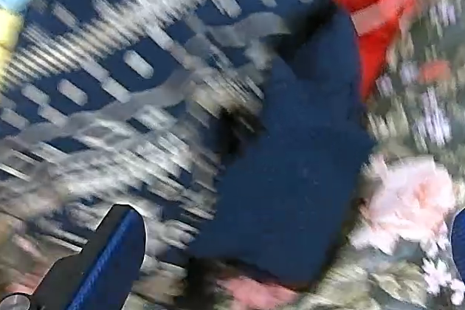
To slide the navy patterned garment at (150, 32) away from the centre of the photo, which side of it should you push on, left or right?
right
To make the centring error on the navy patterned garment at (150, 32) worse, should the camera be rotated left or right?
right
